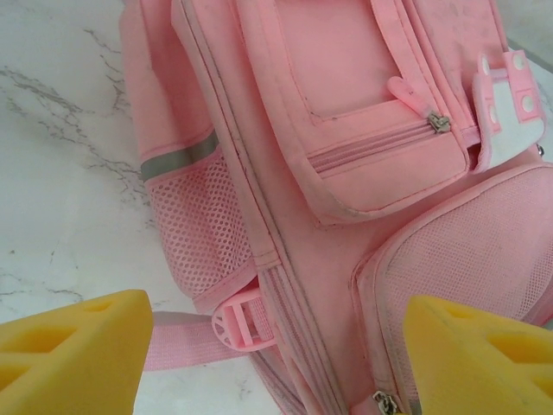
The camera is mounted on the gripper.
The z-distance from the camera to the point at [66, 218] is 7.5 inches.
A string stretched from the point at [370, 240] to the point at [403, 296] would measure 1.2 inches.
Straight-line distance, the point at [48, 192] to the point at [136, 240]: 2.2 inches.
The 3D distance between the point at [448, 229] and the point at [162, 192] comes to 6.0 inches.
The image puts the point at [370, 240] at a depth of 6.4 inches.
The depth of the point at [48, 192] is 7.5 inches.
